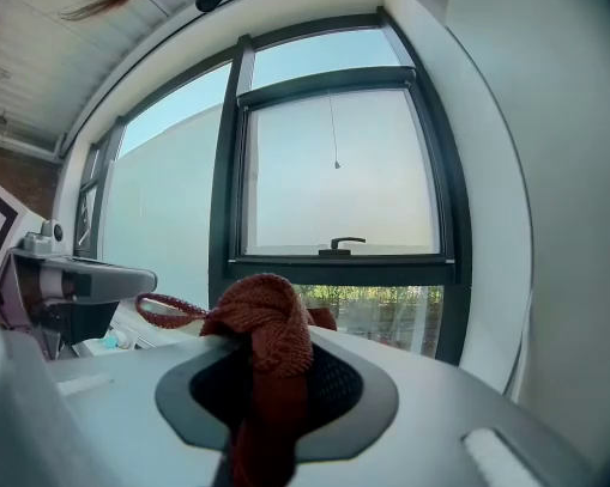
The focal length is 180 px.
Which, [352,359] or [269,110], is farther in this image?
[269,110]

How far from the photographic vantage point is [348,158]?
711 millimetres

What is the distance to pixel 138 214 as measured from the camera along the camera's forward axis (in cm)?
98.5

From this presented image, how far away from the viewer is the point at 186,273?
85.7 centimetres

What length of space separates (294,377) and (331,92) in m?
0.94

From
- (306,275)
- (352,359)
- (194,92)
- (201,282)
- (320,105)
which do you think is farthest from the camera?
(194,92)

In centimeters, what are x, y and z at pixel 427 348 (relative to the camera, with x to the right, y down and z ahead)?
(53.4, 44.9, 65.8)

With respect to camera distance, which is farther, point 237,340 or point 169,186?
point 169,186

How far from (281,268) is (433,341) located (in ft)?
2.36

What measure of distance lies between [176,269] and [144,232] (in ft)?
1.44

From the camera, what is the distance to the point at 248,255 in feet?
2.37

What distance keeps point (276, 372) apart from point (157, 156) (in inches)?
60.15

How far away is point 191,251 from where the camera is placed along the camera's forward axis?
33.62 inches

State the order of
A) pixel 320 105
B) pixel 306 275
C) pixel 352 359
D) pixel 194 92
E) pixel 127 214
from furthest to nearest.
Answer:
1. pixel 127 214
2. pixel 194 92
3. pixel 320 105
4. pixel 306 275
5. pixel 352 359

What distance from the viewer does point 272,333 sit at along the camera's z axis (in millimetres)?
73

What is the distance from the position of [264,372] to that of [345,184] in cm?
72.8

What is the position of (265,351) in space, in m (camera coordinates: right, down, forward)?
(-0.016, 0.047, 0.070)

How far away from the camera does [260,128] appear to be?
2.613ft

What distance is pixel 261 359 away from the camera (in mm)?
70

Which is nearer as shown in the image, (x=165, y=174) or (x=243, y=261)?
(x=243, y=261)

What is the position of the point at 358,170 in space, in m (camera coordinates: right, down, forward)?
(0.224, -0.294, 0.702)

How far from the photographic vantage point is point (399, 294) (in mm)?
696

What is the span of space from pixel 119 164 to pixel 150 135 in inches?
21.71
